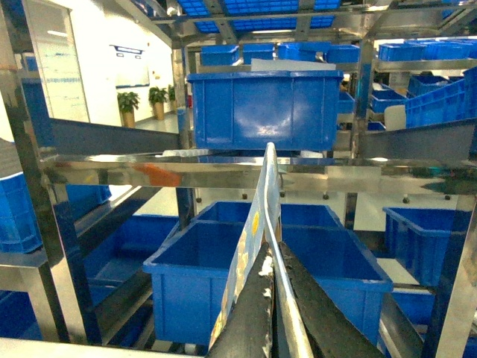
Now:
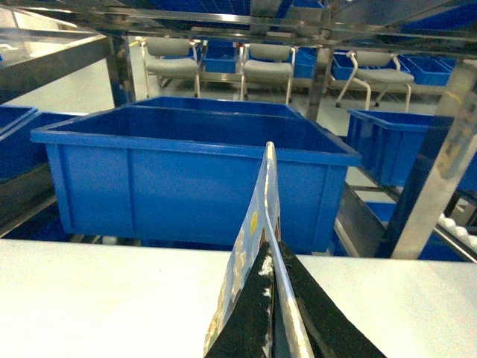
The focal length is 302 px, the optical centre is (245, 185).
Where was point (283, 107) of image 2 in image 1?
[323, 210]
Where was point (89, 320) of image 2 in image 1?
out of view
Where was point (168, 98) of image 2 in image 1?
[222, 204]
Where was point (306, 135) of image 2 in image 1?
[346, 244]
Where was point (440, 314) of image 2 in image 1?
out of view
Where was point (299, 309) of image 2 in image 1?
on the gripper
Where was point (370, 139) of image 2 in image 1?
[407, 241]
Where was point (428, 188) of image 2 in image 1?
[450, 317]
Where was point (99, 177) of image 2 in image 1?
[187, 297]
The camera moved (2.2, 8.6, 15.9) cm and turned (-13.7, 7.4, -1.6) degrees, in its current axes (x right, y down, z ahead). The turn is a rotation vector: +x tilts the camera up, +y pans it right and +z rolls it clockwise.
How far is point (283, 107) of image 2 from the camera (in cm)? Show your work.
Same point in image 1: (323, 210)
Lens distortion: small
With the camera's turn undone = (323, 210) rotated by (13.7, -7.4, 1.6) degrees = (283, 139)
Disparity in y = 139 - 107 = 32 px
Pixels from centre = 139 - 185 = -46 px
Depth = (focal length * move down - pixels from centre * move ahead) / disparity = (302 * 8.6 - (-46) * 15.9) / 32 = (2597.2 - (-731.4)) / 32 = 3328.6 / 32 = 104.0 cm
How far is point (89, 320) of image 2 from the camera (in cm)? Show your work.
Same point in image 1: out of view, so can't triangulate
Depth by eye ≈ 31.7 cm
